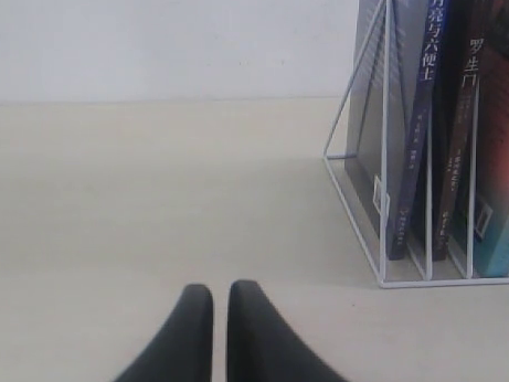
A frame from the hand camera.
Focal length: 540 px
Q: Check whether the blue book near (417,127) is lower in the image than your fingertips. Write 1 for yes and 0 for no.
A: 0
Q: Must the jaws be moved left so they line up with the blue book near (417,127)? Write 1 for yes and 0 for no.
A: 0
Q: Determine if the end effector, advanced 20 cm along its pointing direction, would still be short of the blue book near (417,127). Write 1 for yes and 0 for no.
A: 1
